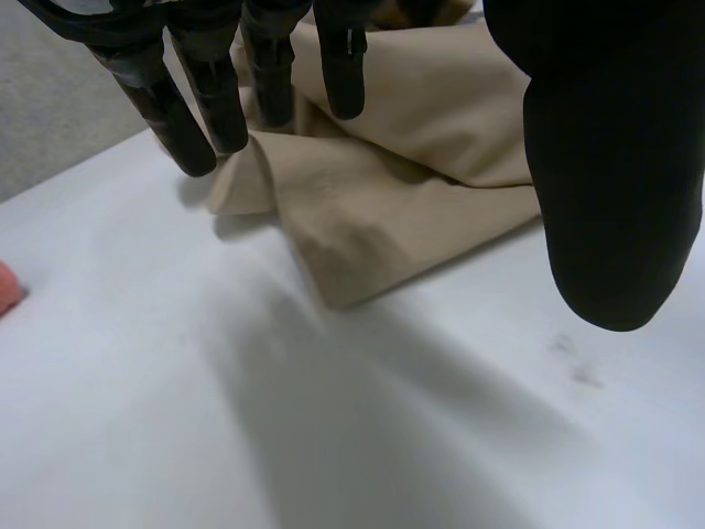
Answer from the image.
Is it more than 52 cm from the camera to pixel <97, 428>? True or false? False
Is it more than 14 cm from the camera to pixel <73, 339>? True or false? True
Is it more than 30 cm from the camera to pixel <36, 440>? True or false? False
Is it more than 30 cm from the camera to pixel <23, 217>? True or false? True
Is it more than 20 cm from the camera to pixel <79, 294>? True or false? True
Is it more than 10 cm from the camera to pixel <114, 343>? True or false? True
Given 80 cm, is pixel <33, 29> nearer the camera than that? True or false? True
